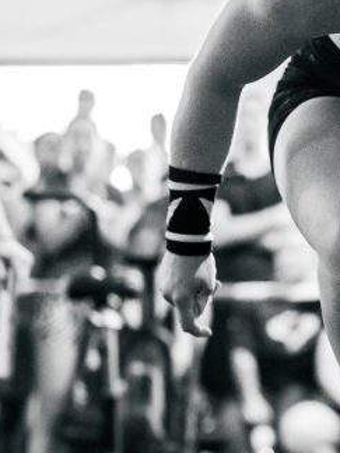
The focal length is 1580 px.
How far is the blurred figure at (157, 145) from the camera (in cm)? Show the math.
Endpoints: (157, 112), (154, 186)
Actual size ~ 32.7 cm
Size in pixels = sqrt((157 - 154)**2 + (186 - 112)**2) = 74 px
Distance = focal length * actual size / size in pixels = 1580 * 32.7 / 74 = 698.2 cm
